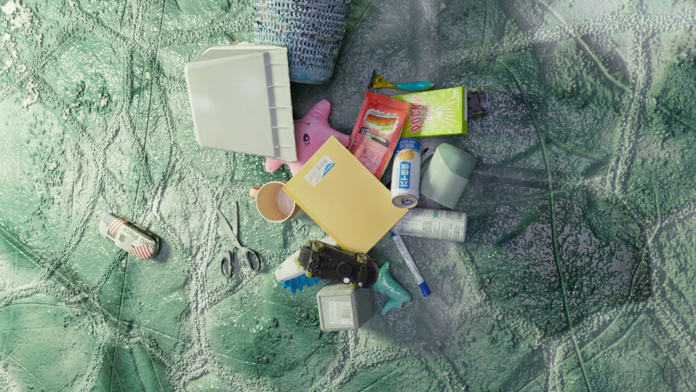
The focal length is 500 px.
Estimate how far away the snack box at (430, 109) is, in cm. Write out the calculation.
Edges: (393, 97), (464, 88)
Actual size ~ 13.8 cm
Size in pixels = sqrt((464 - 393)**2 + (97 - 88)**2) = 72 px
Depth = focal length * actual size / size in pixels = 500 * 13.8 / 72 = 95.8 cm
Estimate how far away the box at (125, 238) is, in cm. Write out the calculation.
Edges: (100, 221), (157, 252)
Actual size ~ 15.3 cm
Size in pixels = sqrt((157 - 100)**2 + (252 - 221)**2) = 65 px
Depth = focal length * actual size / size in pixels = 500 * 15.3 / 65 = 117.7 cm
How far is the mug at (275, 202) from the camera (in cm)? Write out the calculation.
Edges: (266, 183), (285, 220)
Actual size ~ 8.8 cm
Size in pixels = sqrt((285 - 266)**2 + (220 - 183)**2) = 42 px
Depth = focal length * actual size / size in pixels = 500 * 8.8 / 42 = 104.8 cm
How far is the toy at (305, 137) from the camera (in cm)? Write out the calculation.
Edges: (267, 172), (337, 130)
Actual size ~ 16.8 cm
Size in pixels = sqrt((337 - 267)**2 + (172 - 130)**2) = 82 px
Depth = focal length * actual size / size in pixels = 500 * 16.8 / 82 = 102.4 cm
